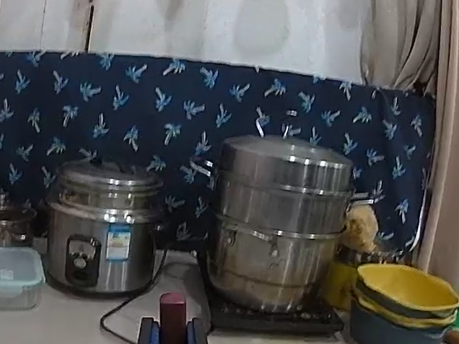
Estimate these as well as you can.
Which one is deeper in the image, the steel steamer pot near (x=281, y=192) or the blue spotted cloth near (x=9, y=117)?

blue spotted cloth

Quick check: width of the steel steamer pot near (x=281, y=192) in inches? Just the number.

9.9

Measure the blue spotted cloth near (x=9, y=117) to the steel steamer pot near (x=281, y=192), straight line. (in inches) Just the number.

28.9

